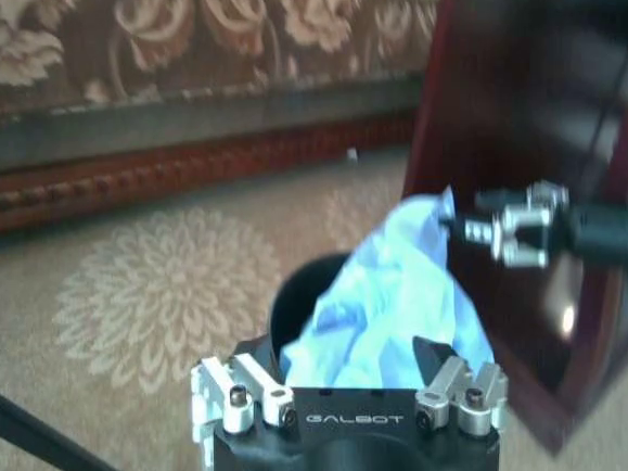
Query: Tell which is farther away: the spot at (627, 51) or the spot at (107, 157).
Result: The spot at (107, 157) is more distant.
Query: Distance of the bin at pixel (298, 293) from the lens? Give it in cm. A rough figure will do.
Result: Somewhere near 43 cm.
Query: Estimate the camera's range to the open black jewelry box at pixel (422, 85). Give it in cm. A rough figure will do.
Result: I can't answer that: there isn't an open black jewelry box in the photo.
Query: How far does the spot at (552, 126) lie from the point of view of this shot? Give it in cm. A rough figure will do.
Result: Somewhere near 52 cm.
